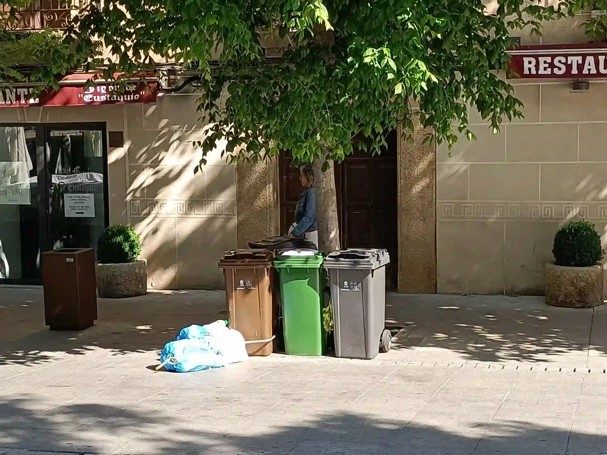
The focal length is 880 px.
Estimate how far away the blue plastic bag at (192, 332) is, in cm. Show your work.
Edges: (176, 336), (209, 334)
Physical size ≈ 31.7 cm
Size in the image = sqrt((209 - 176)^2 + (336 - 334)^2) = 33 px
Distance = focal length * physical size / size in the image = 880 * 31.7 / 33 = 845.3 cm
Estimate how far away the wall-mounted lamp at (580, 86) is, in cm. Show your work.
Edges: (571, 86), (589, 86)
Physical size ≈ 22.7 cm
Size in the image = 589 - 571 = 18 px
Distance = focal length * physical size / size in the image = 880 * 22.7 / 18 = 1109.8 cm
